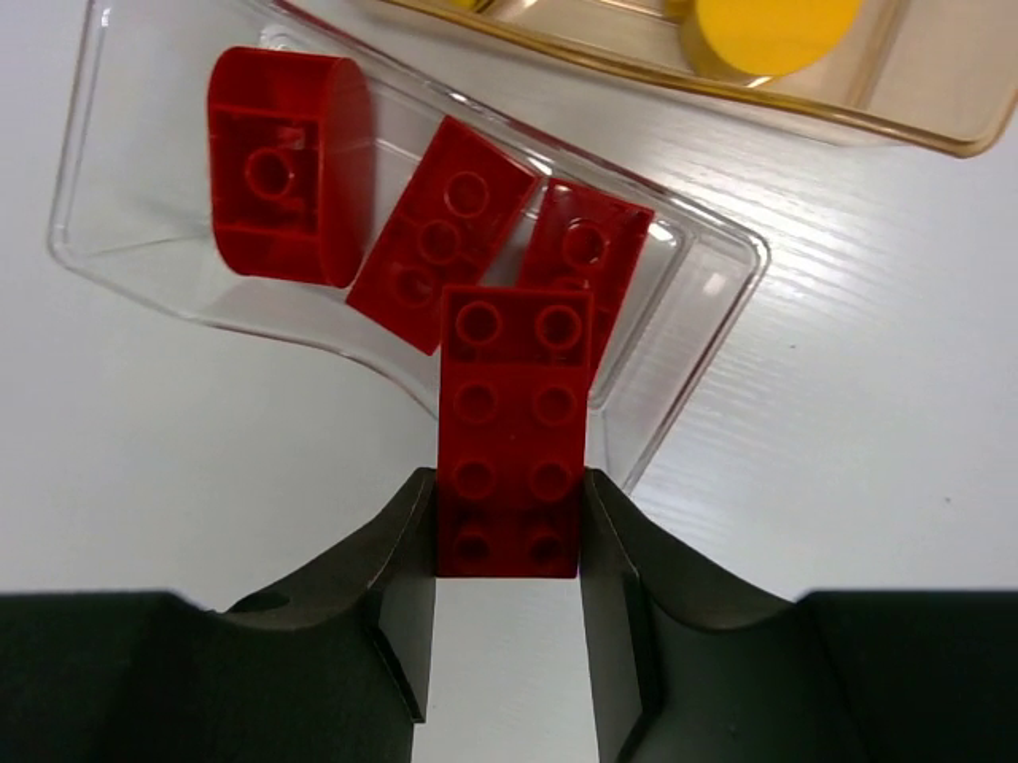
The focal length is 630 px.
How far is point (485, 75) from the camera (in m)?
0.19
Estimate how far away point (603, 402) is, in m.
0.22
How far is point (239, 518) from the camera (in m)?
0.25
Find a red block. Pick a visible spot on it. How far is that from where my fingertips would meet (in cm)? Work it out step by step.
Where the fingertips would meet: at (508, 480), depth ≈ 14.9 cm
Red block: at (291, 123), depth ≈ 15.8 cm
Forward = object depth - fingertip depth = 15.8 - 14.9 = 0.9 cm
Right of the fingertips ≈ -5.5 cm
Down from the fingertips ≈ -8.9 cm
Distance = sqrt(forward^2 + right^2 + down^2) = sqrt(0.9^2 + (-5.5)^2 + (-8.9)^2) = 10.5 cm
